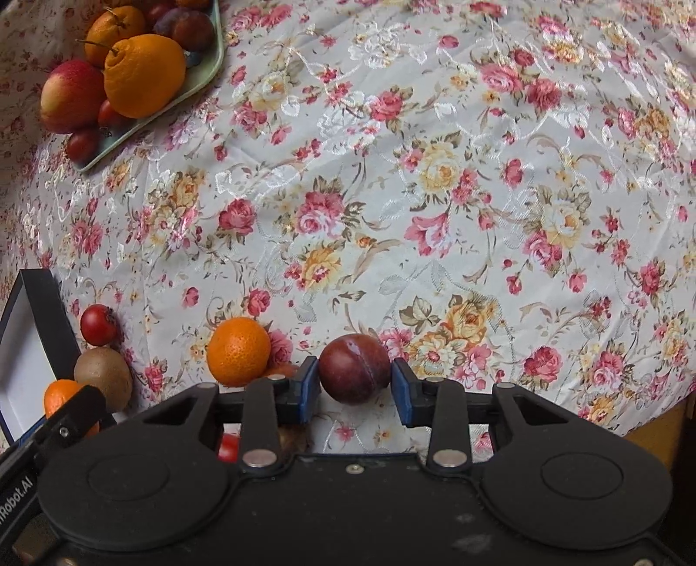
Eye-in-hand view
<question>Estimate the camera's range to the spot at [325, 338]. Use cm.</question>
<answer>I'd say 18.5 centimetres.</answer>
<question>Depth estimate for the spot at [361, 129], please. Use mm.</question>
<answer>177 millimetres or so.</answer>
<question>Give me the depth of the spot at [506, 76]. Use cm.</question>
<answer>16.4 centimetres from the camera.</answer>
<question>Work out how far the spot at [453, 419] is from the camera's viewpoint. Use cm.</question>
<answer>Its depth is about 7.0 centimetres.</answer>
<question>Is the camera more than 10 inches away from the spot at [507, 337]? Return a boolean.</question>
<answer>false</answer>
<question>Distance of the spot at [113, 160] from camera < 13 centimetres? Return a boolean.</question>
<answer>false</answer>
